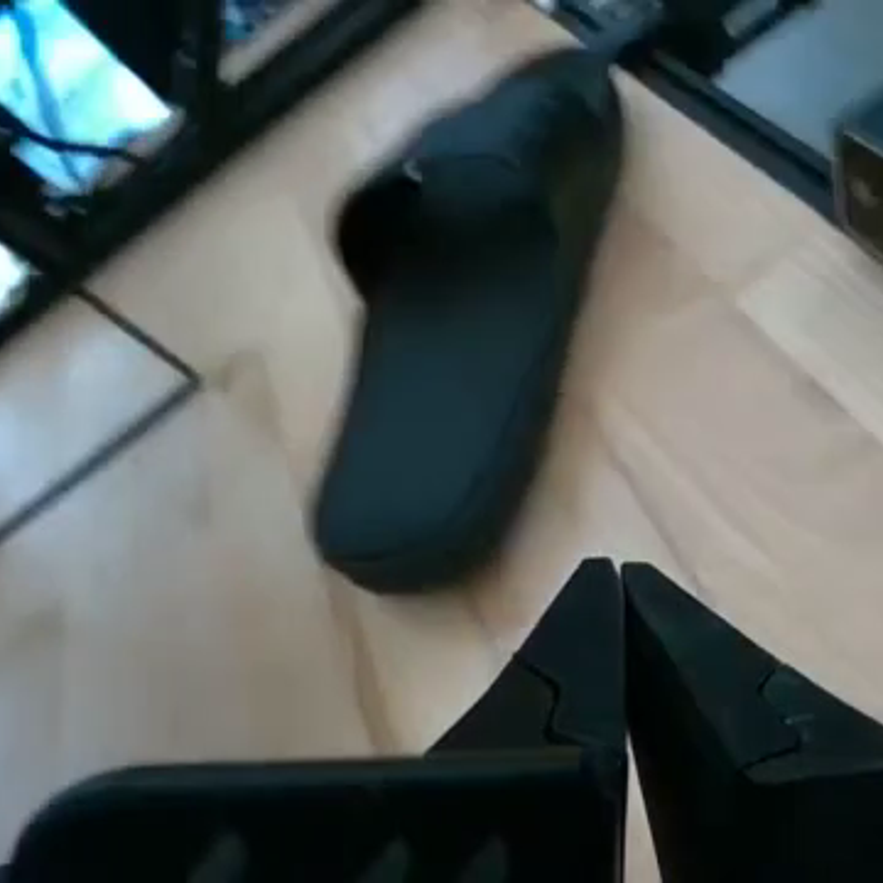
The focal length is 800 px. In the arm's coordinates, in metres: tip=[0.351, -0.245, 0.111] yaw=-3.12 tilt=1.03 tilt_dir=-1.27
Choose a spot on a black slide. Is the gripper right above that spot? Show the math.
Black slide: pixel (472, 224)
Spot straight below the gripper: (786, 783)
Offset right in the picture ≈ -0.089 m
Offset up in the picture ≈ 0.231 m
Picture right, in the arm's axes = (cos(yaw), sin(yaw)) = (cos(-3.12), sin(-3.12)) = (-1.000, -0.022)
Picture up, in the arm's axes = (-sin(yaw), cos(yaw)) = (0.022, -1.000)
Move = offset right × picture right + offset up × picture up = -0.089 × (-1.000, -0.022) + 0.231 × (0.022, -1.000) = (0.094, -0.229) m
New position = tip + move = (0.351, -0.245) + (0.094, -0.229) = (0.445, -0.474) m
Distance to move = √(0.094² + (-0.229)²) = 0.248 m
Lined up (within 0.02 m)? 0.248 ≥ 0.02, so no
